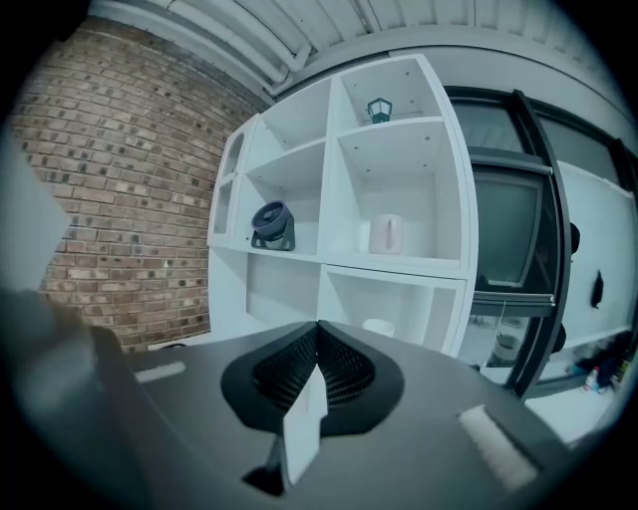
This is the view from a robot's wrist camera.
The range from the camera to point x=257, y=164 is 50.8 centimeters.
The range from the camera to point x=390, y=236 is 32.3 centimeters.
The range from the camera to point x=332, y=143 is 34.0 centimeters.
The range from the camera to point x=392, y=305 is 51.5 centimeters.
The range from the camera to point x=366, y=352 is 6.1 centimeters.
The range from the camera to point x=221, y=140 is 76.4 centimeters.
